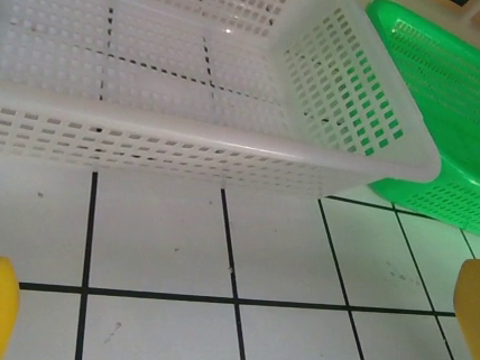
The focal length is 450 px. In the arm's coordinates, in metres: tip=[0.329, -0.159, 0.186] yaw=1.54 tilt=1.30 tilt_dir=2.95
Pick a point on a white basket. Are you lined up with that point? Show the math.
White basket: at (94, 24)
Where the gripper would land, going straight down: below the picture
Gap right in the picture ~ -0.042 m
Gap up in the picture ~ 0.291 m
Picture right, in the arm's axes = (cos(yaw), sin(yaw)) = (cos(1.54), sin(1.54)) = (0.031, 1.000)
Picture up, in the arm's axes = (-sin(yaw), cos(yaw)) = (-1.000, 0.031)
Move = gap right * picture right + gap up * picture up = -0.042 * (0.031, 1.000) + 0.291 * (-1.000, 0.031) = (-0.292, -0.033) m
New position = tip + move = (0.329, -0.159) + (-0.292, -0.033) = (0.037, -0.192) m
Length of the move = sqrt((-0.292)**2 + (-0.033)**2) = 0.294 m
Lined up (within 0.02 m)? 0.294 >= 0.02, so no
